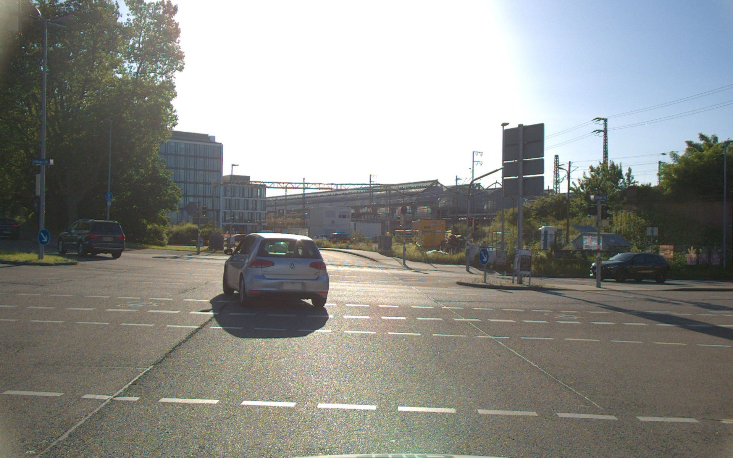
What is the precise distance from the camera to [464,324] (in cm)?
1088

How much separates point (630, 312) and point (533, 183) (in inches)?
385

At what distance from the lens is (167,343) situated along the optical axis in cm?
806

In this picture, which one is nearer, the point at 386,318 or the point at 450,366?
the point at 450,366

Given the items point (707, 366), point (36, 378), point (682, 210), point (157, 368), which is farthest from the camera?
point (682, 210)

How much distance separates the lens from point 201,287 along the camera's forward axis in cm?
1615

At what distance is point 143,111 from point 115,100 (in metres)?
9.70

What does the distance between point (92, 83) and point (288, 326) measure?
45.7m

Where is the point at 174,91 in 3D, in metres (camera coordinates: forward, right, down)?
(55.91, -17.97, -11.53)

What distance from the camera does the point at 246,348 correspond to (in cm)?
802

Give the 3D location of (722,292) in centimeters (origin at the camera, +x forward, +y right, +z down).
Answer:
(2221, 1260, 233)

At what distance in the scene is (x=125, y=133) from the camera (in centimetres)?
4762

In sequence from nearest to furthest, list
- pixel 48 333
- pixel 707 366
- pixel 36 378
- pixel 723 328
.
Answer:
pixel 36 378, pixel 707 366, pixel 48 333, pixel 723 328

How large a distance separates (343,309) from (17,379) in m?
7.04

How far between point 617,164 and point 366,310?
66.1 metres

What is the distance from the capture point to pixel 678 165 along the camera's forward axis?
4634cm

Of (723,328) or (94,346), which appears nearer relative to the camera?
(94,346)

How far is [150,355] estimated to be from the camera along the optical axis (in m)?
7.29

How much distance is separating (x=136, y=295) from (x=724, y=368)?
37.0 feet

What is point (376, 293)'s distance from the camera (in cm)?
1621

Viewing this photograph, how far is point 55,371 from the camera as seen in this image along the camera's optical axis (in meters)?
6.46

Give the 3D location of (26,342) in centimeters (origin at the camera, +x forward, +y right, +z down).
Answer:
(796, -447, 144)

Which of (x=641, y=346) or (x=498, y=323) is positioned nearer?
(x=641, y=346)
